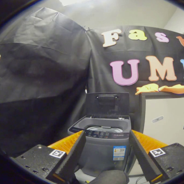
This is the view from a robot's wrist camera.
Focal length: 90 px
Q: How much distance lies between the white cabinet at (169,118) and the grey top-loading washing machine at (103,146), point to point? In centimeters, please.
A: Approximately 36.0 centimeters
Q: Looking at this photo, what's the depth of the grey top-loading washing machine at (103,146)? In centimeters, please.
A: Approximately 36.4 centimeters
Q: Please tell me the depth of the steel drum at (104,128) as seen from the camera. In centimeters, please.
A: Approximately 65.5 centimeters
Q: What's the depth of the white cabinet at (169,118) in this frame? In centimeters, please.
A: Approximately 26.1 centimeters
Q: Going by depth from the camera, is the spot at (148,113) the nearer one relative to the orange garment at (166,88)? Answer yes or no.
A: No
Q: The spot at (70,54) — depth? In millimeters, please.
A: Approximately 674 millimeters
